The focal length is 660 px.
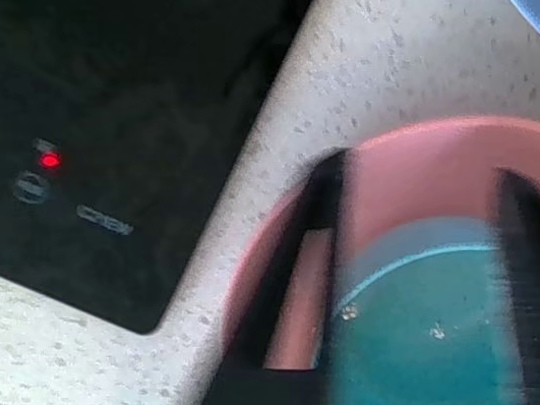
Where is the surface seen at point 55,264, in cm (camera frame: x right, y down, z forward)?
(-8.5, 2.5, 28.0)

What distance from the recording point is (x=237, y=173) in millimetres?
268

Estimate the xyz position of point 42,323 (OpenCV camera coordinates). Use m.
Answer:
(-0.095, 0.051, 0.293)

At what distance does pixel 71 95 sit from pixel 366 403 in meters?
0.170

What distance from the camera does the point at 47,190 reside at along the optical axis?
27.1cm

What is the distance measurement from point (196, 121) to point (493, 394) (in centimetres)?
17.0

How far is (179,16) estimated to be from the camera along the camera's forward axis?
0.813 feet

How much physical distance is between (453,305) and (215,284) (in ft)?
0.330

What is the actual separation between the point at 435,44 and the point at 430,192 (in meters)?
0.057

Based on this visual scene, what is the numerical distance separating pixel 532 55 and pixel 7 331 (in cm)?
24.4

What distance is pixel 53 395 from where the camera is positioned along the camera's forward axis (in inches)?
11.95

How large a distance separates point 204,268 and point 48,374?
0.086 m

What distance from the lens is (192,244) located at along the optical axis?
0.275m

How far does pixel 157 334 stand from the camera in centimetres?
29.2

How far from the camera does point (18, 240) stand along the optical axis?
277 millimetres

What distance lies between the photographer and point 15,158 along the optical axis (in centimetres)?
26.7

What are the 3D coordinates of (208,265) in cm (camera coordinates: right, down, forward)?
(-2.4, 2.6, 28.1)

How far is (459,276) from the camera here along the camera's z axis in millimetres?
265
